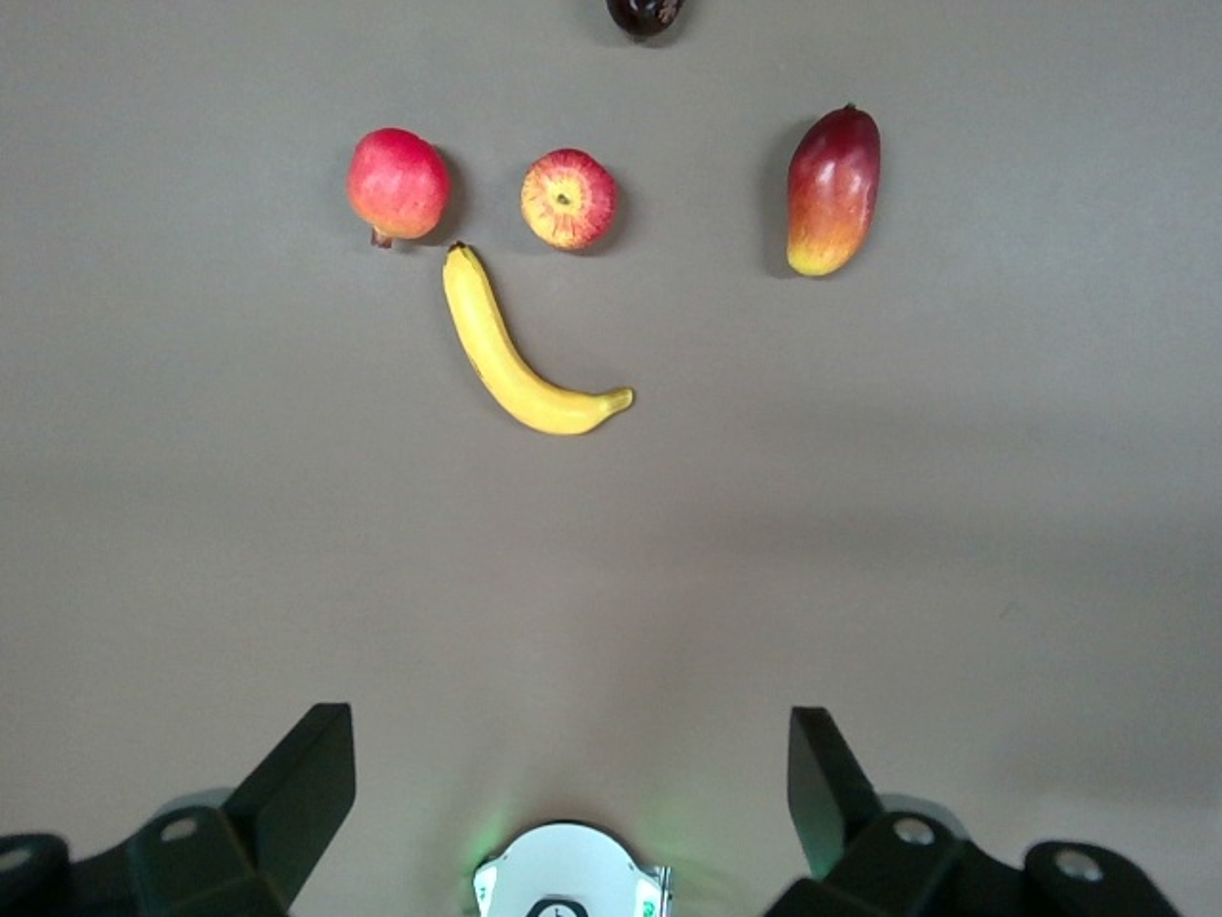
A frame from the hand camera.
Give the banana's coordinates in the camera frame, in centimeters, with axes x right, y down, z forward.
(-5.6, -4.7, 61.3)
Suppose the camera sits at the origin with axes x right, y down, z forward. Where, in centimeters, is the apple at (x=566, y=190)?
(-3.7, -20.3, 54.2)
